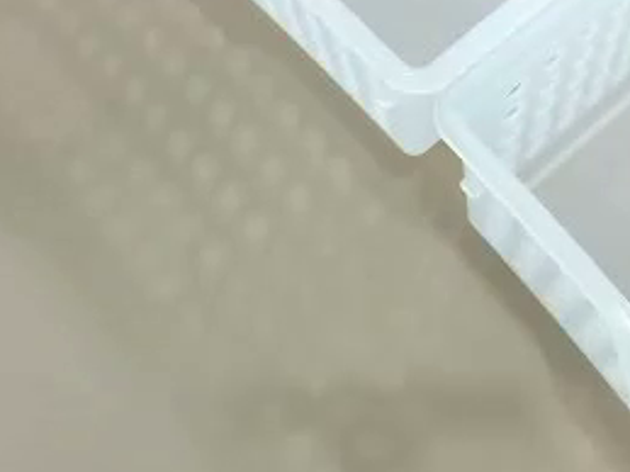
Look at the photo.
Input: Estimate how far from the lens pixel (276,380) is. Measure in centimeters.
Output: About 24.7 cm
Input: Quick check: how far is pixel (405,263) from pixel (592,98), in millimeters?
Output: About 73 mm
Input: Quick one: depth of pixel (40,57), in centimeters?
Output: About 28.0 cm
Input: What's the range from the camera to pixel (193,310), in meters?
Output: About 0.254 m
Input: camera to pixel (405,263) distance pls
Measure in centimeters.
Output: About 25.2 cm
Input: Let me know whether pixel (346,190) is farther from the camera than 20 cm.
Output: Yes
